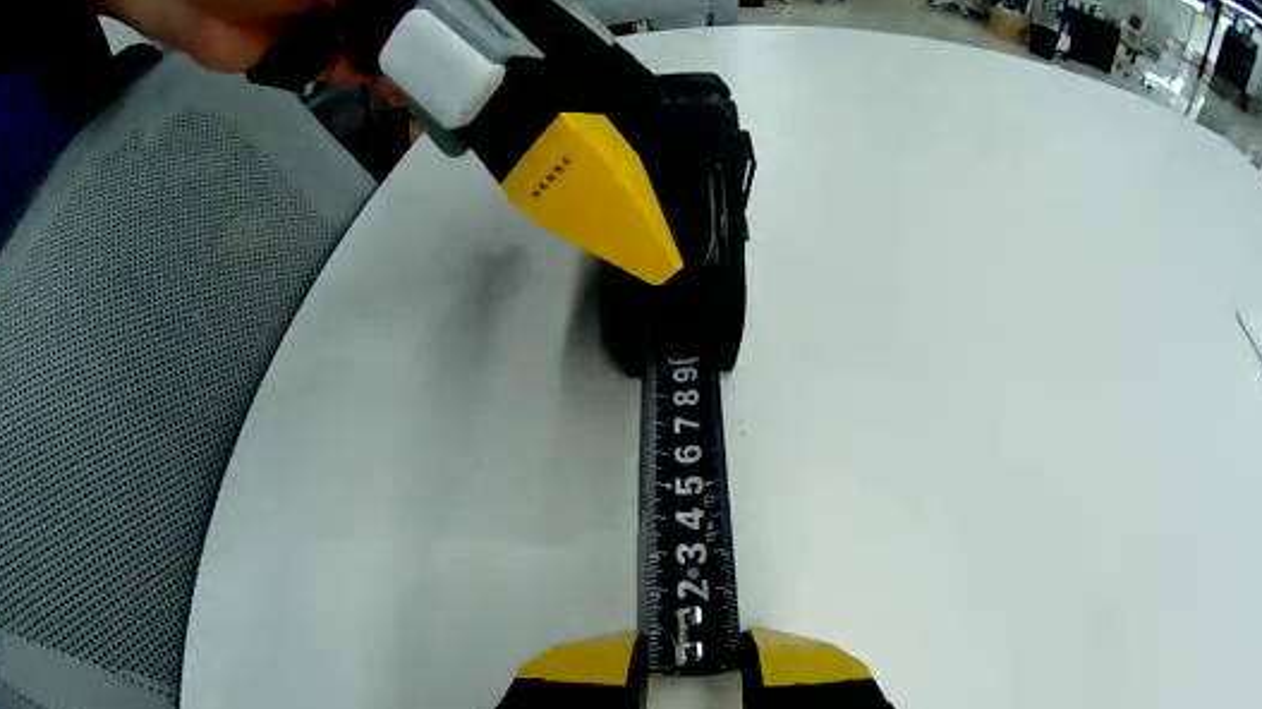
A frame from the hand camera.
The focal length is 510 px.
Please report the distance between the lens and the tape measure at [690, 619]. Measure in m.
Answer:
0.114 m
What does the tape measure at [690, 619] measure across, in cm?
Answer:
2.3 cm
